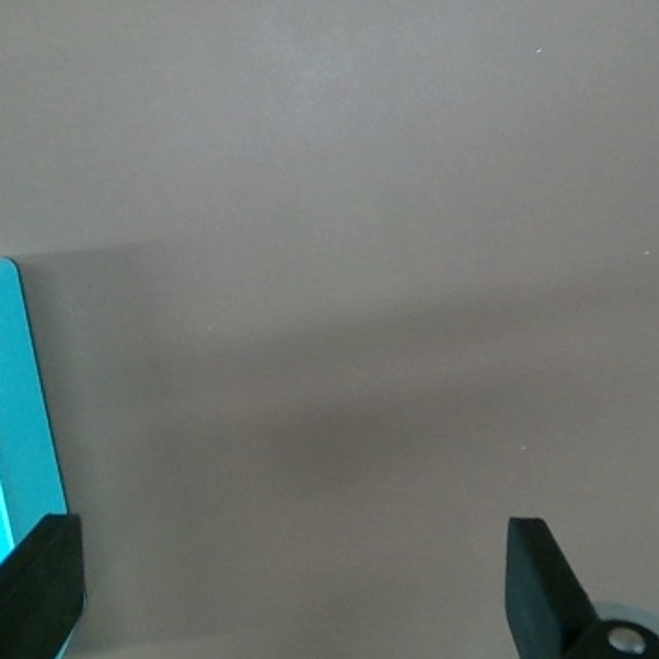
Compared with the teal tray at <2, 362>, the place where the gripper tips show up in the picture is lower.
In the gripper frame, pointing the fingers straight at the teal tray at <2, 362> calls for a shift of 23.7 centimeters to the left and 4.4 centimeters down.
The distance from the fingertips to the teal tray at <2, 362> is 42.6 centimeters.
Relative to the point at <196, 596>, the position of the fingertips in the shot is higher.
